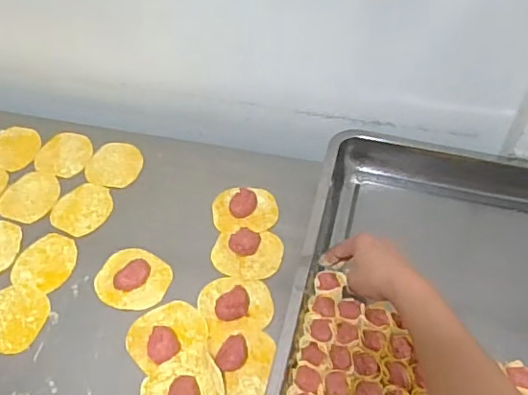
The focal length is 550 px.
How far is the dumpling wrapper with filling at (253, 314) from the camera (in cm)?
63.1
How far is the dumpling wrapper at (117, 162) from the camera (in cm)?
77.9
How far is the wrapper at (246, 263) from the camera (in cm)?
67.6
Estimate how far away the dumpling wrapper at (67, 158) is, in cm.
79.0
